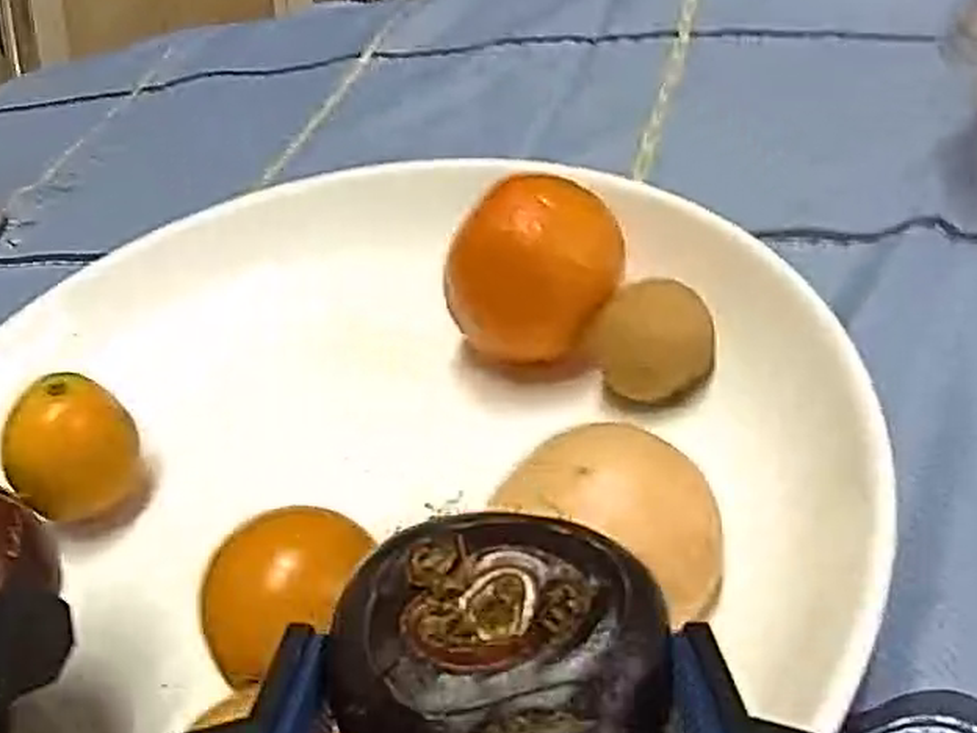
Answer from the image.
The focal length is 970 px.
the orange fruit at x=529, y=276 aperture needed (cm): 3.9
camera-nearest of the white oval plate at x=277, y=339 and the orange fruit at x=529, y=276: orange fruit
